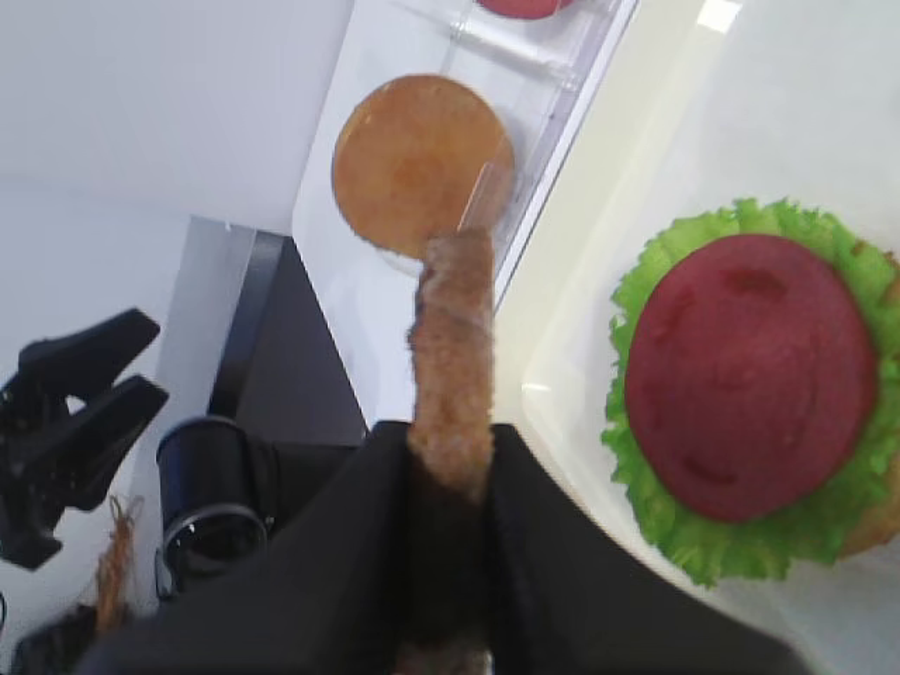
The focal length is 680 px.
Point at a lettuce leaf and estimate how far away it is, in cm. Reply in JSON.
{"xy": [757, 549], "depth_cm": 19.2}
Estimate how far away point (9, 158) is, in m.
0.690
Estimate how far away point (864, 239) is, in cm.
20.0
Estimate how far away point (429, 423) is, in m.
0.104
